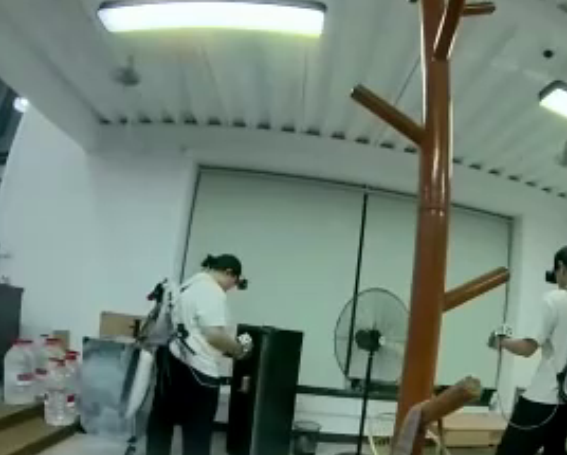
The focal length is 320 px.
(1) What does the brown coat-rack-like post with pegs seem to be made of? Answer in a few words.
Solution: Glossy varnished wood
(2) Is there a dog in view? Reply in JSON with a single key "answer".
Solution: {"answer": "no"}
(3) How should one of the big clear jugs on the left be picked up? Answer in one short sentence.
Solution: Grip it firmly by the handle or neck and support it from below, as it may be heavy.
(4) Answer this for the image: the stand at <432, 214> closer to the camera than the spot at pixel <202, 231>?
Solution: Yes.
(5) How far is it from the spot at pixel <494, 98> over to the stand at <432, 214>?
Solution: Approx. 344 cm.
